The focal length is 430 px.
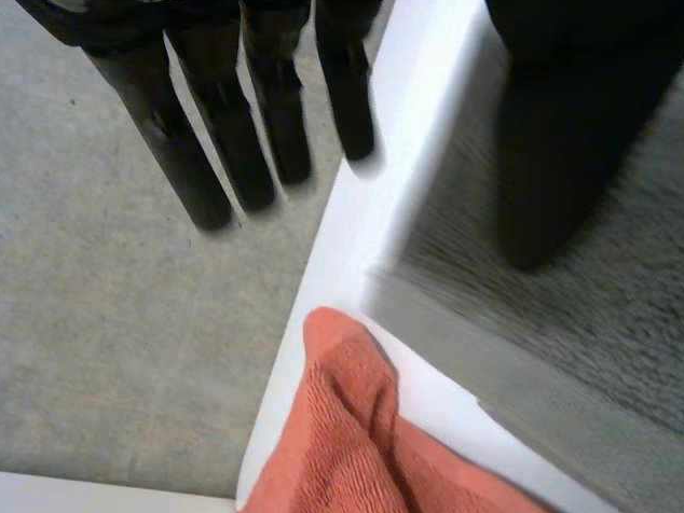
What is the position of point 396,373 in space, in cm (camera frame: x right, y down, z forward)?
(3.3, 7.0, 25.3)

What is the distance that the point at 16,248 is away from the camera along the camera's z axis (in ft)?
1.562

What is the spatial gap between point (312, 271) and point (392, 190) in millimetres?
209

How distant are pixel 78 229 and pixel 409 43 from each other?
42.6cm

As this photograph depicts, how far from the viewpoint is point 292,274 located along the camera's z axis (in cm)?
57.2

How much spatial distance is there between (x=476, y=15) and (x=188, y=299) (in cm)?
43.7

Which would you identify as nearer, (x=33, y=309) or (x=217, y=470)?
(x=33, y=309)

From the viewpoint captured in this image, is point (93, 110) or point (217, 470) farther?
point (217, 470)

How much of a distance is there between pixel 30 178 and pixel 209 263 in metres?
0.216

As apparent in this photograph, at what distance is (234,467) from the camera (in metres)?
0.575

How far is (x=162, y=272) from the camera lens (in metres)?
0.524

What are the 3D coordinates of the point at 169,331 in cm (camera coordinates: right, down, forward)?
(-21.8, 9.5, 53.4)

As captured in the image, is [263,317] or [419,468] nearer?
[419,468]

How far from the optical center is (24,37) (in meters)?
0.459

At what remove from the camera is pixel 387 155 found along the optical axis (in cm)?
39.3

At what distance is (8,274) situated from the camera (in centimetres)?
47.6

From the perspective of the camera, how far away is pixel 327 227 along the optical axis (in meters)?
0.525
